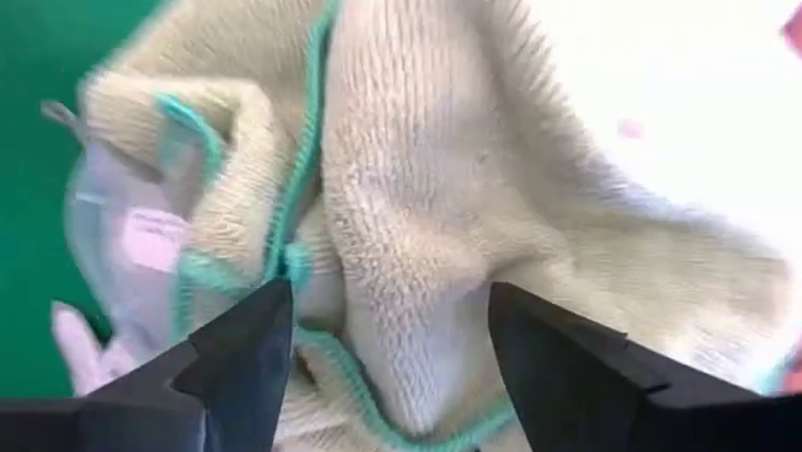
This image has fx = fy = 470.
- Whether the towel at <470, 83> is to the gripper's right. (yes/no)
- Yes.
